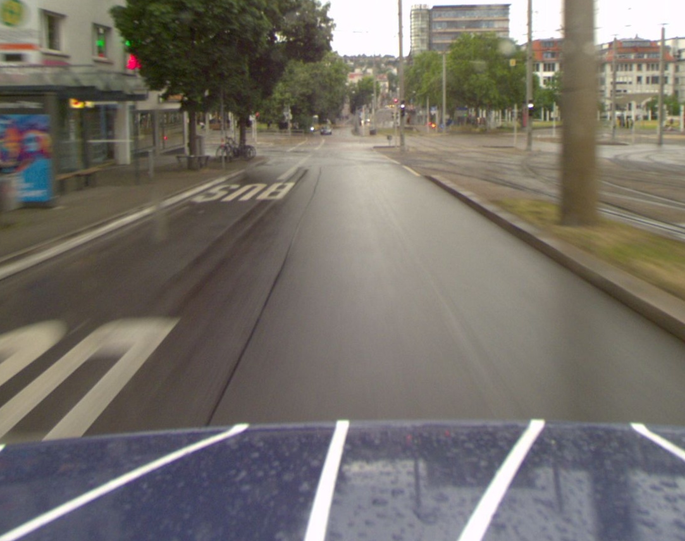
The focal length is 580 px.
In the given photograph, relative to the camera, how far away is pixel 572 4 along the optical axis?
6749 millimetres

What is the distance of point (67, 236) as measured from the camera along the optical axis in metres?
8.62

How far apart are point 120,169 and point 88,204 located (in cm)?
1135

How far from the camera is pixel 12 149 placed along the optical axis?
1014 cm

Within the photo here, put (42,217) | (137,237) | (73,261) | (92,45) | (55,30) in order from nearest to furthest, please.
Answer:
(73,261) → (137,237) → (42,217) → (55,30) → (92,45)

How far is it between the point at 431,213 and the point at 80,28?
15.4 metres

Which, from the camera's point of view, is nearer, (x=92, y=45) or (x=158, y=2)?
(x=158, y=2)

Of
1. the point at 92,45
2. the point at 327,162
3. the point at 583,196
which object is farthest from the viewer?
the point at 327,162

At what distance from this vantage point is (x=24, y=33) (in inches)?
306

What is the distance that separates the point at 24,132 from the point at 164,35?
8255 mm

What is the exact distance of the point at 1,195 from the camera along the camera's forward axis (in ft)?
27.2

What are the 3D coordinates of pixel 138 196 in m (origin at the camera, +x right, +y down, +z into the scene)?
(-4.77, -1.76, 13.41)

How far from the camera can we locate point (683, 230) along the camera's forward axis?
8.80 metres

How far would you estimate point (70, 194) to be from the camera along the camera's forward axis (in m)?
14.1

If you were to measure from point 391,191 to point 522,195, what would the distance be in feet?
10.6

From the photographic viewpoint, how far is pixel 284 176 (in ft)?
65.7

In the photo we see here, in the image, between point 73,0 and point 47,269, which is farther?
point 73,0

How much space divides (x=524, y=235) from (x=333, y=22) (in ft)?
82.8

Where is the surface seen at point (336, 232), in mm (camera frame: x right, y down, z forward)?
(-106, -648, 9361)

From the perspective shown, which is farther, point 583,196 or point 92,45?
point 92,45

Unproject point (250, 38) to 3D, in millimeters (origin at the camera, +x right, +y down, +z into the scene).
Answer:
(-3185, -7875, 18534)

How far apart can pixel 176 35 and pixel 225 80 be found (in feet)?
7.37

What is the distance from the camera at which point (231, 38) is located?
18010 millimetres
